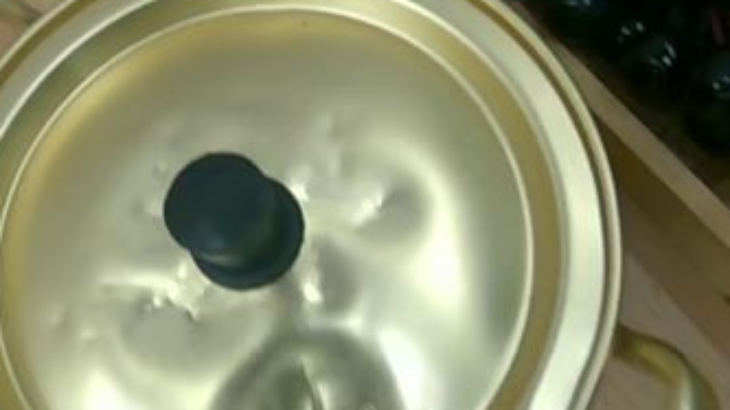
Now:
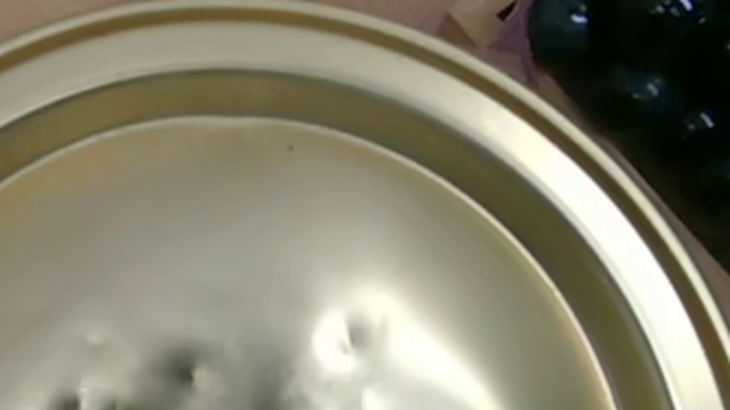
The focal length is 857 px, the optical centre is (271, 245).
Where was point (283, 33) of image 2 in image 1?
out of view
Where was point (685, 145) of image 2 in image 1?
[620, 44]
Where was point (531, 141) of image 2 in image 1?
[461, 8]
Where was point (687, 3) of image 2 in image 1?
out of view
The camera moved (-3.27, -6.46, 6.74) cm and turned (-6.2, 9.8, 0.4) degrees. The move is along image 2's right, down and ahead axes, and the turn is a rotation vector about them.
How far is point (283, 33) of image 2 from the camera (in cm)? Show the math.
Same point in image 1: out of view, so can't triangulate
Depth by eye ~ 14.3 cm
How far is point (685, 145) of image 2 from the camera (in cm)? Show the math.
Same point in image 1: (620, 44)
Lens distortion: small
Without the rotation = (620, 44) rotated by (6.2, -9.8, -0.4) degrees = (465, -45)
Disparity in x = 465 - 685 = -220 px
Pixels from centre = 465 - 271 = 194 px
Depth = (focal length * move right - pixels from centre * move ahead) / disparity = (857 * (-3.27) - 194 * 6.74) / (-220) = (-2802.39 - 1307.56) / (-220) = -4109.95 / (-220) = 18.7 cm
